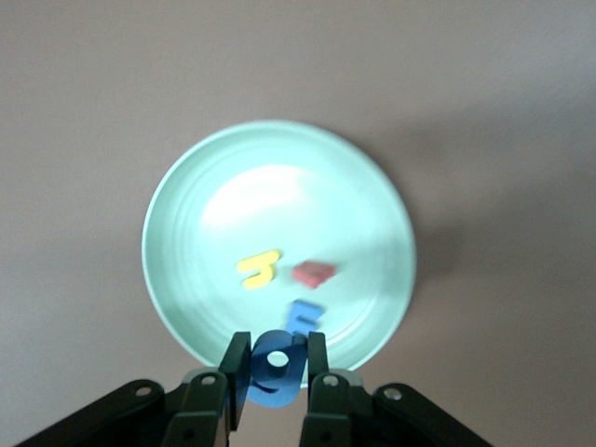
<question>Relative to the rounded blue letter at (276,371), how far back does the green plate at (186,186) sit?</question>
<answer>It's 4.7 in deeper.</answer>
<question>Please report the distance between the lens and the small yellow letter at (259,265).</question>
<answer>Roughly 11.0 in.</answer>
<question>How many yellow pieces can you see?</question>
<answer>Just one.</answer>
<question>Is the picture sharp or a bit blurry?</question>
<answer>It's a bit blurry, with soft edges on the plate and the pieces.</answer>
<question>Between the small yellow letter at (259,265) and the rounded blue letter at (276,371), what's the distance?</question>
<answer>Best guess: 5.3 in.</answer>
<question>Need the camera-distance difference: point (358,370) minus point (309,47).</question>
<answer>About 1.8 in further away.</answer>
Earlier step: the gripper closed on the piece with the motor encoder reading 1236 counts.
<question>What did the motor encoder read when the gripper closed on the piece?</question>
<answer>1236 counts</answer>
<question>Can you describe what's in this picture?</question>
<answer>A black gripper holds a blue character-shaped piece over the edge of a pale turquoise plate that has a few small colorful pieces on it, all on a plain grayish surface.</answer>
